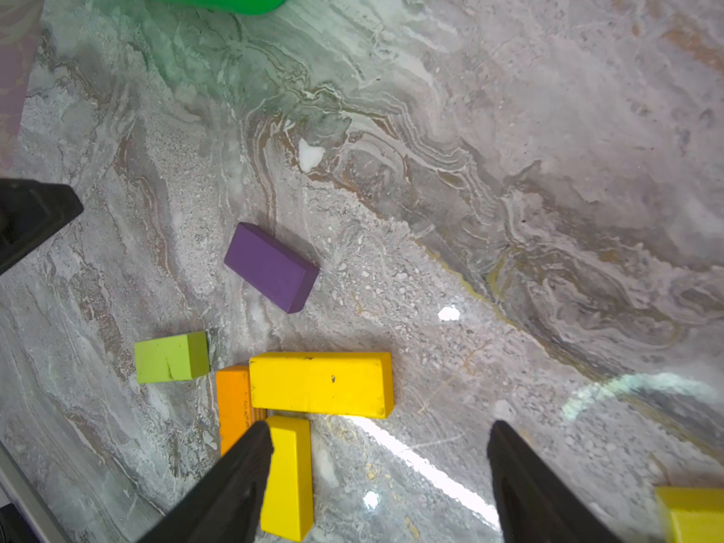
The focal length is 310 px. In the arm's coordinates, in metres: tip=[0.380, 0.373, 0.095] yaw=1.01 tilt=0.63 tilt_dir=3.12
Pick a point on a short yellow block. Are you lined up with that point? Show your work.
Short yellow block: at (288, 473)
Where the gripper would land if lowered straight down: (426, 375)
Error right in the picture: about -0.081 m
Error up in the picture: about -0.060 m
Picture right, in the arm's axes = (cos(yaw), sin(yaw)) = (cos(1.01), sin(1.01)) = (0.532, 0.847)
Picture up, in the arm's axes = (-sin(yaw), cos(yaw)) = (-0.847, 0.532)
Move = error right * picture right + error up * picture up = -0.081 * (0.532, 0.847) + (-0.060) * (-0.847, 0.532) = (0.008, -0.101) m
Target = tip + move = (0.380, 0.373) + (0.008, -0.101) = (0.388, 0.272) m
Length of the move = sqrt(0.008^2 + (-0.101)^2) = 0.101 m
Lined up (within 0.02 m)? 0.101 >= 0.02, so no
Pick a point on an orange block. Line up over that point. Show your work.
Orange block: at (234, 403)
Where the gripper would land if lowered straight down: (426, 375)
Error right in the picture: about -0.125 m
Error up in the picture: about -0.028 m
Picture right, in the arm's axes = (cos(yaw), sin(yaw)) = (cos(1.01), sin(1.01)) = (0.532, 0.847)
Picture up, in the arm's axes = (-sin(yaw), cos(yaw)) = (-0.847, 0.532)
Move = error right * picture right + error up * picture up = -0.125 * (0.532, 0.847) + (-0.028) * (-0.847, 0.532) = (-0.043, -0.121) m
Target = tip + move = (0.380, 0.373) + (-0.043, -0.121) = (0.337, 0.252) m
Length of the move = sqrt((-0.043)^2 + (-0.121)^2) = 0.128 m
Lined up already (within 0.02 m)? 0.128 >= 0.02, so no
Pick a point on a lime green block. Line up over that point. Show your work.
Lime green block: at (170, 358)
Where the gripper would land if lowered straight down: (426, 375)
Error right in the picture: about -0.184 m
Error up in the picture: about -0.004 m
Picture right, in the arm's axes = (cos(yaw), sin(yaw)) = (cos(1.01), sin(1.01)) = (0.532, 0.847)
Picture up, in the arm's axes = (-sin(yaw), cos(yaw)) = (-0.847, 0.532)
Move = error right * picture right + error up * picture up = -0.184 * (0.532, 0.847) + (-0.004) * (-0.847, 0.532) = (-0.095, -0.158) m
Target = tip + move = (0.380, 0.373) + (-0.095, -0.158) = (0.285, 0.215) m
Length of the move = sqrt((-0.095)^2 + (-0.158)^2) = 0.184 m
Lined up already (within 0.02 m)? 0.184 >= 0.02, so no
